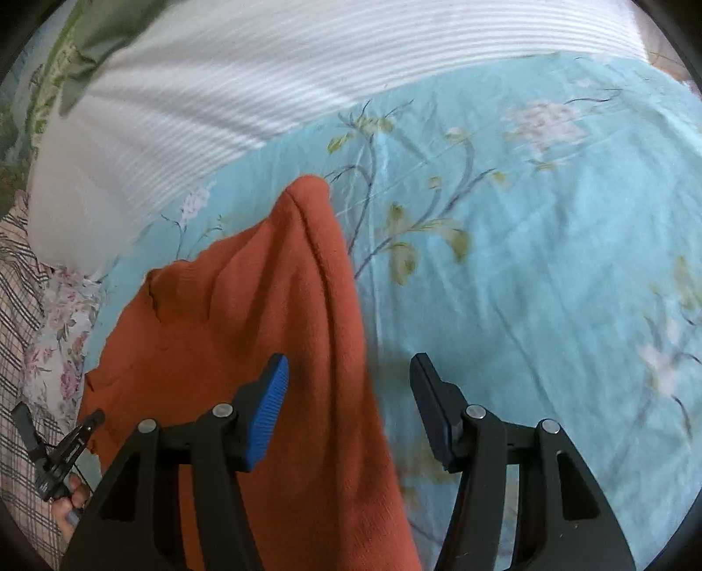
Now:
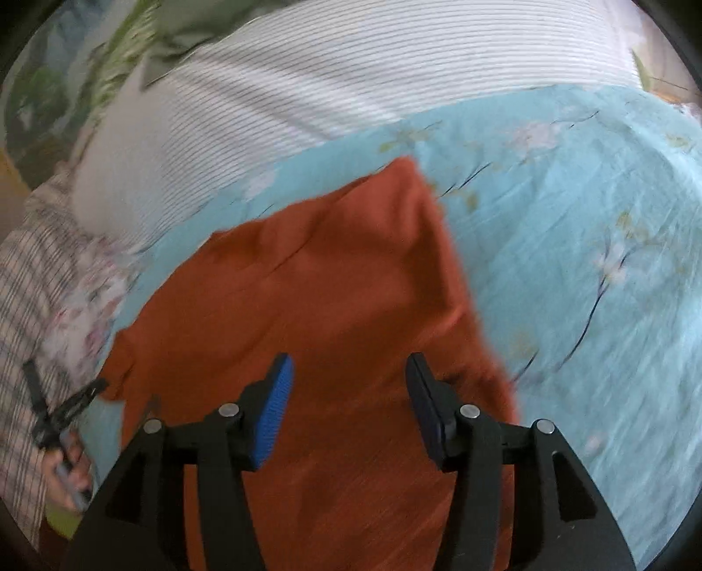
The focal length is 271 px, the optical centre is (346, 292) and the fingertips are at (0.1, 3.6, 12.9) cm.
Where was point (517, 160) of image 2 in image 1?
[531, 161]
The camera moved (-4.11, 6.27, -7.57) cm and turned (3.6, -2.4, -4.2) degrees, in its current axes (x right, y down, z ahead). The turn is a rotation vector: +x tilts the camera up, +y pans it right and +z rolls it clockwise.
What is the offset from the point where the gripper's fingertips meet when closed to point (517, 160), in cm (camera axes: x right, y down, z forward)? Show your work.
Same point in image 1: (531, 161)
Lens distortion: too large to triangulate
Depth ≈ 19.6 cm
Right of the camera ≈ 16.3 cm
Down from the camera ≈ -12.6 cm
Offset = (right, down, depth) - fingertips = (16.3, -12.6, 19.6) - (0.1, 3.6, 12.9) = (16.2, -16.2, 6.7) cm
Between the fingers? no
